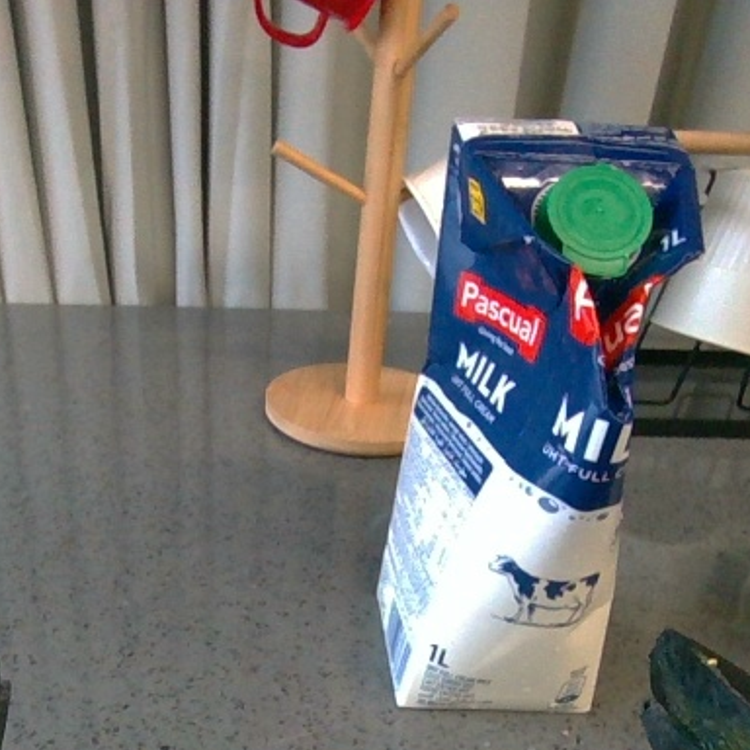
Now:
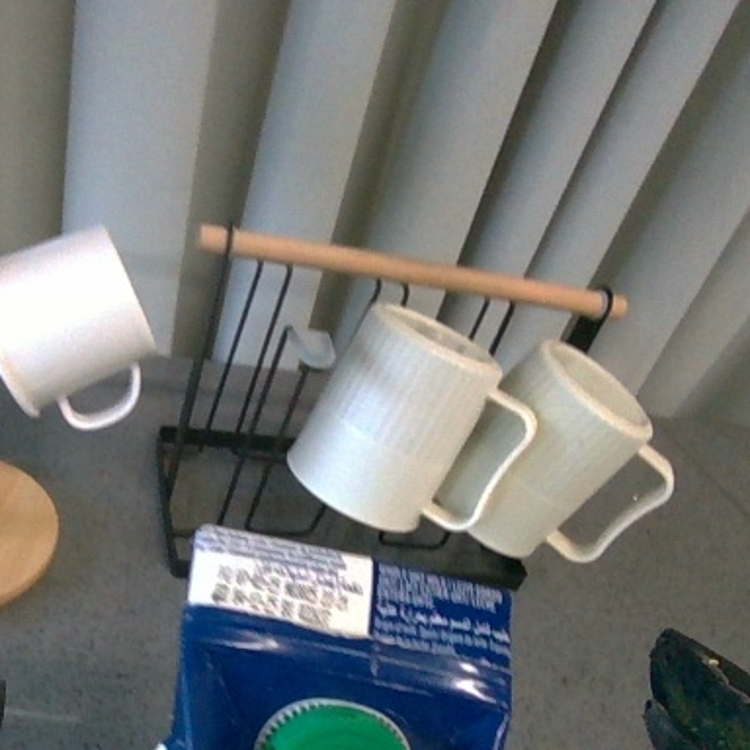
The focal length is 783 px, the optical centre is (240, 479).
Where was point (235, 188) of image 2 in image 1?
hidden
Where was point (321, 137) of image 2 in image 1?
[625, 85]
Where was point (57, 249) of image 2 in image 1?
hidden
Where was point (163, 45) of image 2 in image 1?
[488, 32]
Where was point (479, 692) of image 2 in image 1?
moved
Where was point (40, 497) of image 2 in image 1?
hidden
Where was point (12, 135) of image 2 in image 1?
[362, 132]
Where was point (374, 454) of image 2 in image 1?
[745, 284]
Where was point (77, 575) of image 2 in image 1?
hidden
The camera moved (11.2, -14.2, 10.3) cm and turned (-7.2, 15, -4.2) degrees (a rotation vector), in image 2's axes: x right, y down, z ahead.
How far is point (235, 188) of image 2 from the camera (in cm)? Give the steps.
Same point in image 1: hidden, so can't triangulate
Estimated depth ≈ 57.9 cm
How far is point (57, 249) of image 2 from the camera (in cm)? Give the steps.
Same point in image 1: hidden, so can't triangulate
Estimated depth ≈ 34.4 cm
